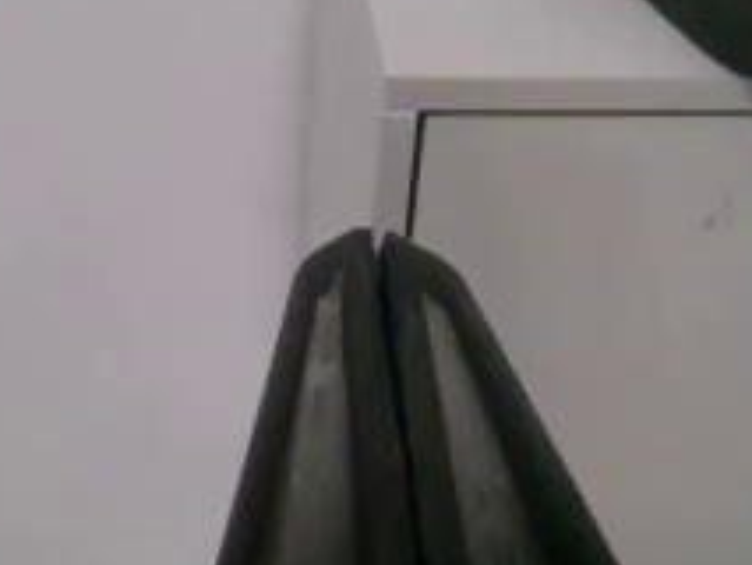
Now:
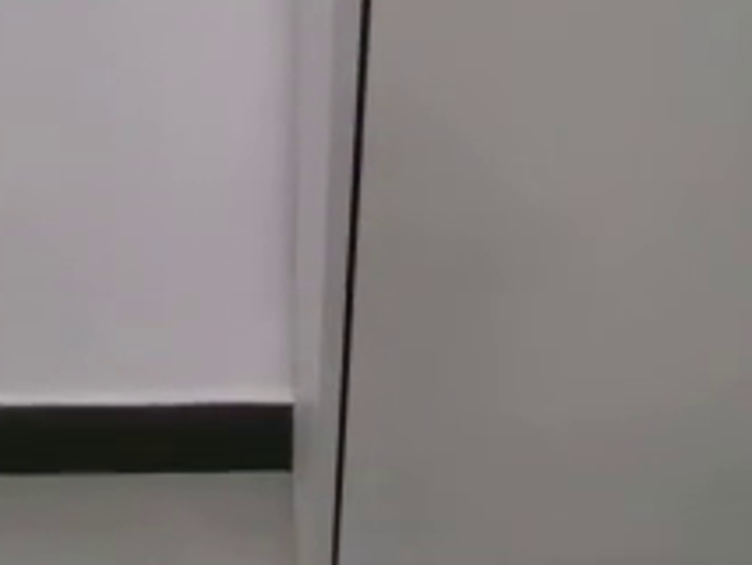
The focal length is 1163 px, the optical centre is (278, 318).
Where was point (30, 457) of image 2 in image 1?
out of view
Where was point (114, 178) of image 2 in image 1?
[128, 493]
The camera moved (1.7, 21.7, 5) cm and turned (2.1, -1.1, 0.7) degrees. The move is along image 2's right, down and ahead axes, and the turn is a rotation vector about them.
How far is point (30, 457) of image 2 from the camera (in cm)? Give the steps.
Match in image 1: out of view, so can't triangulate
Depth ≈ 79.4 cm
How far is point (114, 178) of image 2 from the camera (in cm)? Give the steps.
Match in image 1: (128, 493)
Lens distortion: small
With the camera's turn undone = (128, 493) rotated by (-2.1, 1.1, -0.7) degrees = (152, 538)
Disparity in y = 538 − 178 = 360 px
Pixels from centre = 538 − 318 = 220 px
Depth = (focal length × move down − pixels from centre × move ahead) / disparity = (1163 × 21.7 − 220 × 5) / 360 = (25237.1 − 1100) / 360 = 24137.1 / 360 = 67.0 cm
